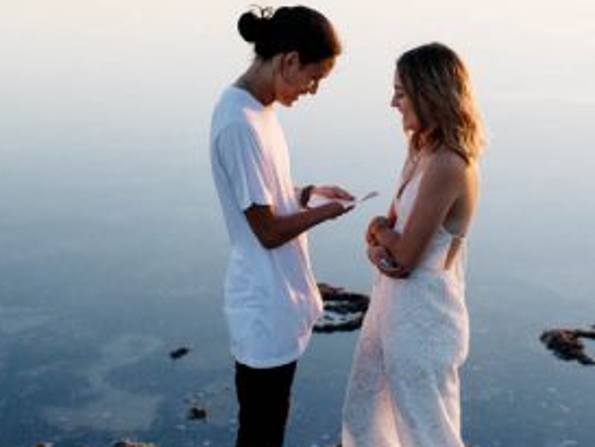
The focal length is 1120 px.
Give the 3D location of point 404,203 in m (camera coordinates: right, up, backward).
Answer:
(0.47, 0.09, -4.86)

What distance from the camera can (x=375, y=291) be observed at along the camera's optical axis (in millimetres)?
5136

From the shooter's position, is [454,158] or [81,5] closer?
[454,158]

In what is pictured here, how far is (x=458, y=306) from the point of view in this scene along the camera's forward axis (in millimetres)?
4969

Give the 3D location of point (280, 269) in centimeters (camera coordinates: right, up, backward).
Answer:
(-7, -20, -478)

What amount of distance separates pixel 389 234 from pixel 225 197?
0.73 metres

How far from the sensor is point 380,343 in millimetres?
5126

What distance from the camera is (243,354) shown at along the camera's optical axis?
15.8ft

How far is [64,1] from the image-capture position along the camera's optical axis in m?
37.1

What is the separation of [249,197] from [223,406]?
3532mm

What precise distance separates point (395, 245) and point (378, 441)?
1079 millimetres

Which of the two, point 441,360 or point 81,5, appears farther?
point 81,5

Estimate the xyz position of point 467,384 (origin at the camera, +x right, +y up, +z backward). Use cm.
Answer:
(123, -117, -808)

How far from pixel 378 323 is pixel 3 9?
103 feet

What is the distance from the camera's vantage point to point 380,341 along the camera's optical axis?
16.8ft

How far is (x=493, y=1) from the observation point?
116 feet

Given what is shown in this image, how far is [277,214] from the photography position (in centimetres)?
470

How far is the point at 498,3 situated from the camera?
34.7m

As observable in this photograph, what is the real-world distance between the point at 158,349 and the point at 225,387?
35.5 inches

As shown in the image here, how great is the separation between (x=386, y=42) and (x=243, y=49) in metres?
3.33
